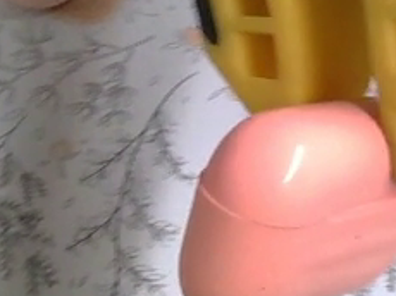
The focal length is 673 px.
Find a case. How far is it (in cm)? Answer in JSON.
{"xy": [291, 228], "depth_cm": 11.2}
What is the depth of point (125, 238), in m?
0.292
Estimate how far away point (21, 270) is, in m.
0.279
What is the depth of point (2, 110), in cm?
32.1
